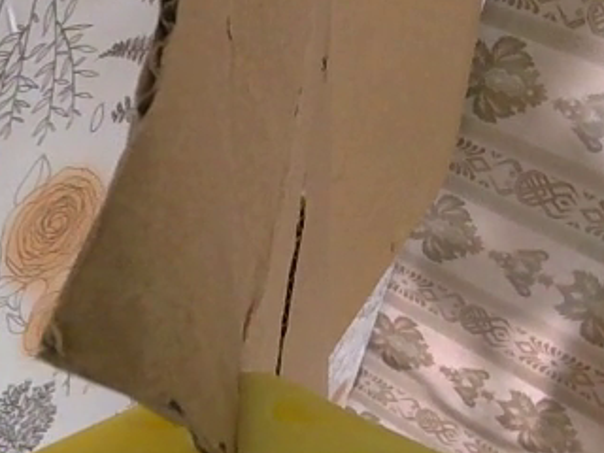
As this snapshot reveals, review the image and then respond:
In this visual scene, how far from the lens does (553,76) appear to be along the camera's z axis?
525 mm

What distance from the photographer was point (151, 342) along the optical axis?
71 millimetres

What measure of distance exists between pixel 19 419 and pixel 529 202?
0.432 m

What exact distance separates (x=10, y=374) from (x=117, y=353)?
191 millimetres

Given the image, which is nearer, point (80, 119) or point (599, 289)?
point (80, 119)

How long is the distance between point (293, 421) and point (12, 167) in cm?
13.7

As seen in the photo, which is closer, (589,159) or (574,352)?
(589,159)

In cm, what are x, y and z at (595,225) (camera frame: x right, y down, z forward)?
(21.2, -0.2, 56.3)

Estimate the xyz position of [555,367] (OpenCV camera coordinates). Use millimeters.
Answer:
(205, 113, 640)

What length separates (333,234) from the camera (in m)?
0.399

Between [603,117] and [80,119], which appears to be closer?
[80,119]

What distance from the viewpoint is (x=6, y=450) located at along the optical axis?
25.7 centimetres

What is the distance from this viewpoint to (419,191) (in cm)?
53.1

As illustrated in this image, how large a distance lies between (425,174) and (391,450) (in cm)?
46.2

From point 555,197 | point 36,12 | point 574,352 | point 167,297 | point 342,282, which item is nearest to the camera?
point 167,297

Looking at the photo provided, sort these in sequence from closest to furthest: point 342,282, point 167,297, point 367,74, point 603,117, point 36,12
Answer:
point 167,297 < point 36,12 < point 367,74 < point 342,282 < point 603,117

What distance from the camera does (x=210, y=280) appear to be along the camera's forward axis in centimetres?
8.3

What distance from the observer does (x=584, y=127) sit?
53.2 centimetres

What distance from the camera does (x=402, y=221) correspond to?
52.8cm

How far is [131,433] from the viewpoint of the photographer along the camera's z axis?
7.7cm

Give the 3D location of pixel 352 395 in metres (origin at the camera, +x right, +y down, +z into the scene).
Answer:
(0.049, 0.173, 0.792)

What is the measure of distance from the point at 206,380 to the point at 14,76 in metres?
0.125
